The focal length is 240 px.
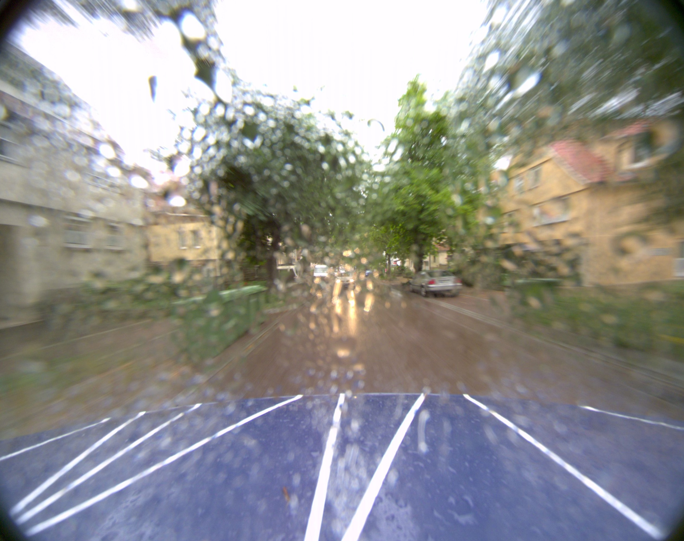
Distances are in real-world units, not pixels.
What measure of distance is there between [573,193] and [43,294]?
1957 cm

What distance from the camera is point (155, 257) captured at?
18.4 m

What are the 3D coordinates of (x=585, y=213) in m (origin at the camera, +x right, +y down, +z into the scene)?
(12.60, -3.11, 12.50)

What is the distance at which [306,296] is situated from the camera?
57.6ft

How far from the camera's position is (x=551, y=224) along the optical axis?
1445cm

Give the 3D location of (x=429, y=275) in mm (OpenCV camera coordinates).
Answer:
(4478, 119, 12489)

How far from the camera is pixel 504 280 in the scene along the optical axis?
13023mm

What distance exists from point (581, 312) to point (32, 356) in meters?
12.1

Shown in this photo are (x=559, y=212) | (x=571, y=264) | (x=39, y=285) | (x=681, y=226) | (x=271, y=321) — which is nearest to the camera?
(x=39, y=285)

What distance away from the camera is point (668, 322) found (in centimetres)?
354

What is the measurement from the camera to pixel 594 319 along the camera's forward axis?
4164 mm

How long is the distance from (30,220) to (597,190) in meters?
19.2

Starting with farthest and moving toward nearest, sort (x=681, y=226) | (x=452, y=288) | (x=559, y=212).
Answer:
(x=559, y=212), (x=452, y=288), (x=681, y=226)

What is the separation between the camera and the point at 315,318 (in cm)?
836

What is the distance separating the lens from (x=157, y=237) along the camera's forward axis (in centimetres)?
1826

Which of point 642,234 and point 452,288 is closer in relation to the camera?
point 642,234

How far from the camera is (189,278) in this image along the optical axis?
1196cm

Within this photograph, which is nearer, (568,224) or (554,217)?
(568,224)

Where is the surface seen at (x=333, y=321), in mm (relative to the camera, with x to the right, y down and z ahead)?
(-310, 1561, 7799)

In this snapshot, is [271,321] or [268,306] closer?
[271,321]

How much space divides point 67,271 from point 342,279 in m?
15.9

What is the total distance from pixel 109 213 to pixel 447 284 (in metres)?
16.0

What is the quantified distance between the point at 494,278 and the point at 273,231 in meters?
12.3
